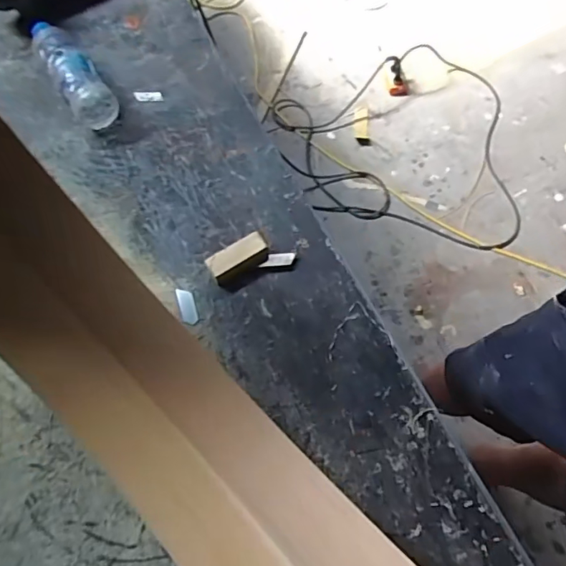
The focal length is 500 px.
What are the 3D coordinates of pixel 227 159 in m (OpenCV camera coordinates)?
(-0.079, -0.176, 0.716)

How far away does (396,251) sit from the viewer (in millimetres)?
1484

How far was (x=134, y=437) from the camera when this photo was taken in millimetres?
525

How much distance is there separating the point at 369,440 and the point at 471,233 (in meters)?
1.12

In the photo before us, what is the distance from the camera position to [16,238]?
1.675 ft

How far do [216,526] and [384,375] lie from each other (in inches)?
9.65

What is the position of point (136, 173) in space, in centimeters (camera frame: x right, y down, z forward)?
(-20.8, -15.6, 71.5)

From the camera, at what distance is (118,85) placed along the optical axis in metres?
0.78

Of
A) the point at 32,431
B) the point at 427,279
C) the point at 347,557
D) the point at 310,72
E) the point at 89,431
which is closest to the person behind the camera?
the point at 347,557

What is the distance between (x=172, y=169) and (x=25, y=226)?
0.25 m

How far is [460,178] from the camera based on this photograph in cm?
160.0

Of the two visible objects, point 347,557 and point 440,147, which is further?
point 440,147

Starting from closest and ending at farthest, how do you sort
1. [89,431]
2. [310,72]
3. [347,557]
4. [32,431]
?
[347,557] → [89,431] → [32,431] → [310,72]

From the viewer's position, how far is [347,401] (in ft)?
1.90

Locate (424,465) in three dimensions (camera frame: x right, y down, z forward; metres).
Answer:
(0.154, 0.198, 0.546)

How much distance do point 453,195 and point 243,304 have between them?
1152 mm

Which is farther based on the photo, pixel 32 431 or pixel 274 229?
pixel 274 229

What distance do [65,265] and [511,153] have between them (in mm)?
1489

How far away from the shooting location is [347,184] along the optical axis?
158.1 cm

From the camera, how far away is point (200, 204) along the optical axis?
0.69 meters

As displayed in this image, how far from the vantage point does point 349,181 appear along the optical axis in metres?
1.59

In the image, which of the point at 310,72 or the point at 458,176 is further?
the point at 310,72
